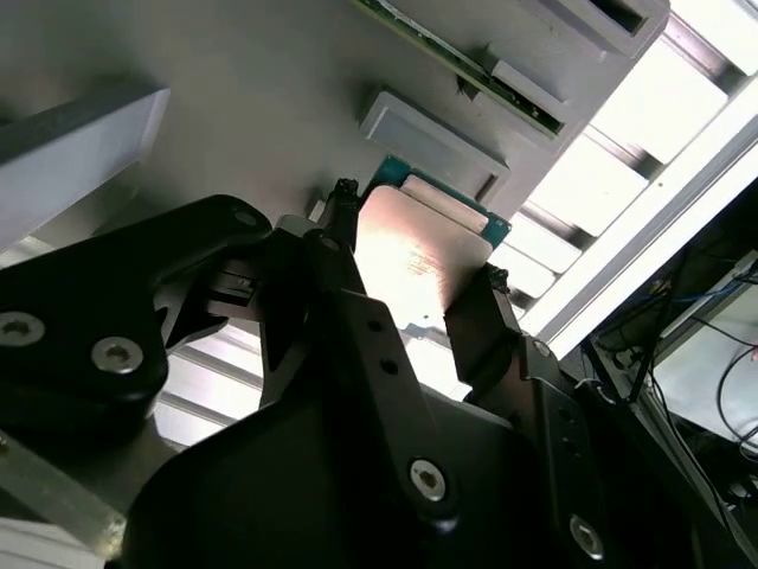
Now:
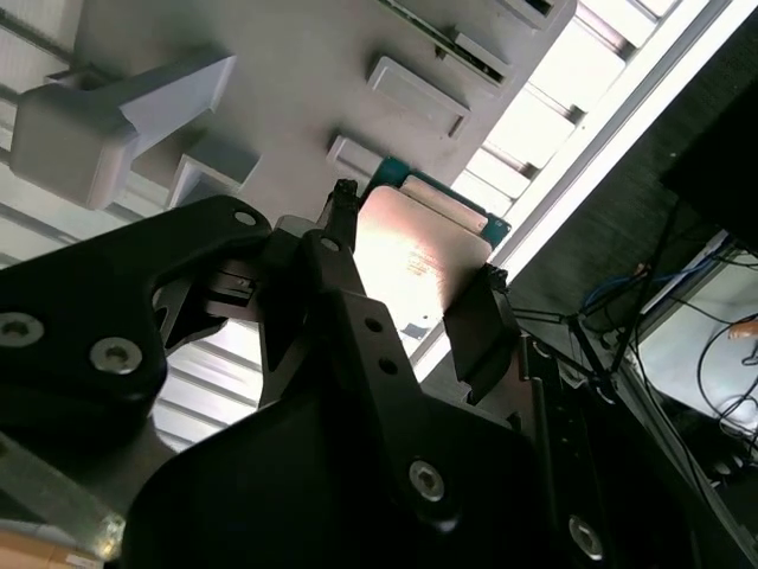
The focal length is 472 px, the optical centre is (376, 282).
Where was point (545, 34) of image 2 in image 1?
[624, 61]
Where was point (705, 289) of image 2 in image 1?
[728, 310]
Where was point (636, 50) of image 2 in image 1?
[745, 79]
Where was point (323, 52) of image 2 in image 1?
[296, 84]
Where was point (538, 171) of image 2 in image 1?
[592, 239]
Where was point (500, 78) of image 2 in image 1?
[555, 126]
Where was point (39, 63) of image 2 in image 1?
out of view
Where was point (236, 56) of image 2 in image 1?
[169, 89]
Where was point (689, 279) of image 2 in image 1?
[714, 300]
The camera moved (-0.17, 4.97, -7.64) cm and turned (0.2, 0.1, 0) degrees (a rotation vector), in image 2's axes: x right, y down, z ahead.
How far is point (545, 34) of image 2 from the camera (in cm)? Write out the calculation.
Same point in image 1: (624, 61)
Lens distortion: small
Without the rotation = (624, 61) rotated by (-0.2, -0.1, 0) degrees = (623, 63)
Parallax in x = 623 - 545 = 78 px
Pixels from centre = 623 - 376 = 247 px
Depth = (focal length * move right - pixels from centre * move ahead) / parallax = (472 * (-0.17) - 247 * (-7.64)) / 78 = (-80.24 - (-1887.08)) / 78 = 1806.84 / 78 = 23.2 cm
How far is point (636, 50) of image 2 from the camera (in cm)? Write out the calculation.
Same point in image 1: (745, 79)
Lens distortion: small
Without the rotation = (745, 79) rotated by (-0.2, -0.1, 0) degrees = (743, 81)
Parallax in x = 743 - 636 = 107 px
Pixels from centre = 743 - 376 = 367 px
Depth = (focal length * move right - pixels from centre * move ahead) / parallax = (472 * (-0.17) - 367 * (-7.64)) / 107 = (-80.24 - (-2803.88)) / 107 = 2723.64 / 107 = 25.5 cm
